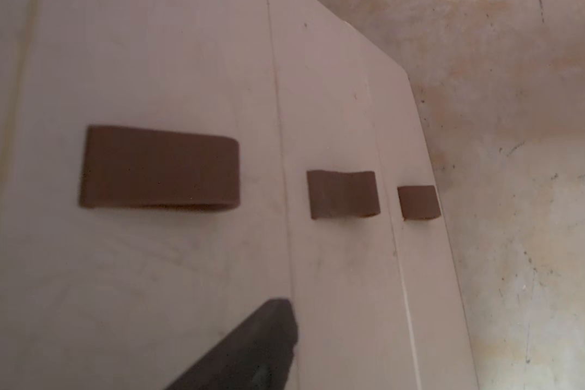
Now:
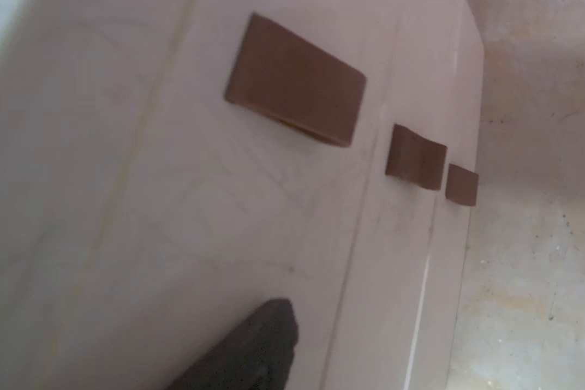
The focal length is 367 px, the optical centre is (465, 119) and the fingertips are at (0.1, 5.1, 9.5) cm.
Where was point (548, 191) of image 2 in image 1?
[507, 230]
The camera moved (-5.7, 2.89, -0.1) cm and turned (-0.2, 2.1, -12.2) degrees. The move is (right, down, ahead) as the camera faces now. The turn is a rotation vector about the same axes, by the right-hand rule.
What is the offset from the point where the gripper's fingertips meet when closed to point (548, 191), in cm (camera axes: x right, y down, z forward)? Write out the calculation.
Same point in image 1: (507, 230)
Lens distortion: small
Corrected for the turn = (507, 230) rotated by (0.2, -2.1, 12.2) degrees = (469, 233)
Disparity in x = 469 - 548 = -79 px
Pixels from centre = 469 - 465 = 4 px
Depth = (focal length * move right - pixels from centre * move ahead) / disparity = (367 * (-5.7) - 4 * (-0.1)) / (-79) = (-2091.9 - (-0.4)) / (-79) = -2091.5 / (-79) = 26.5 cm
Right of the camera ~ 6.0 cm
Down from the camera ~ 4.9 cm
Offset = (right, down, depth) - fingertips = (6.0, 4.9, 26.5) - (0.1, 5.1, 9.5) = (5.9, -0.2, 17.0) cm
If I closed now, would that point be between the fingertips? no
